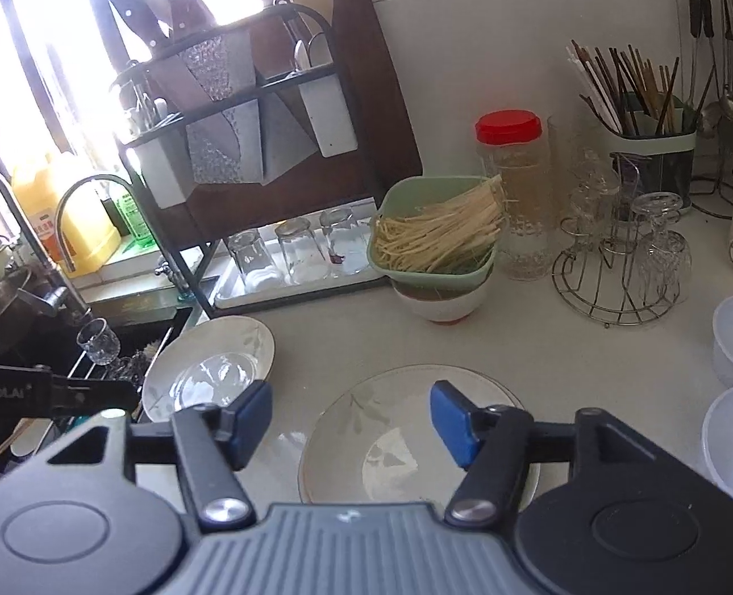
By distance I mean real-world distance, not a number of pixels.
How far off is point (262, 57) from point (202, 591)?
0.486 m

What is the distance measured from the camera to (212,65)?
387mm

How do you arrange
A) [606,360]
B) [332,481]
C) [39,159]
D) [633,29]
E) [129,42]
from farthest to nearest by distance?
[39,159]
[129,42]
[633,29]
[606,360]
[332,481]

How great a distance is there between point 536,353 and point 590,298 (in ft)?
0.360

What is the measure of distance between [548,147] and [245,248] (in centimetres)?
46.0

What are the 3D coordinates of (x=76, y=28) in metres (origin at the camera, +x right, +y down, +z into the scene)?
(-0.582, -0.544, 0.562)

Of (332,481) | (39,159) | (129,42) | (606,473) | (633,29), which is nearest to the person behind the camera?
(606,473)

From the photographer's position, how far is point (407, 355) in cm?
46.9

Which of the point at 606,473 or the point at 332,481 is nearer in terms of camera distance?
the point at 606,473

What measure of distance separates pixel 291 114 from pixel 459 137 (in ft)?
0.871

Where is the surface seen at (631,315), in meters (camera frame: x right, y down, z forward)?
(0.305, 0.023, 0.415)

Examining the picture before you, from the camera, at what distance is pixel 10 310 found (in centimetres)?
69.1

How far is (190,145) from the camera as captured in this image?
0.453 meters

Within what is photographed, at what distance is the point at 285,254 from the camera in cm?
61.7

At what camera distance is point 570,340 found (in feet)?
1.375

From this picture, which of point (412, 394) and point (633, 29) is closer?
point (412, 394)

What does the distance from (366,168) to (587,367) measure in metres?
0.325

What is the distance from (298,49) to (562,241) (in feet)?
1.360

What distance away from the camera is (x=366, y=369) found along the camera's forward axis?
0.467 meters

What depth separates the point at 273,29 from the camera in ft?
1.286

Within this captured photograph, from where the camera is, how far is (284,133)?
0.460 meters

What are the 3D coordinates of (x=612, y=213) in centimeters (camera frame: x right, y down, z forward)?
(29.2, -9.7, 42.9)

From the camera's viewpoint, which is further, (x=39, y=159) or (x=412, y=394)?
(x=39, y=159)
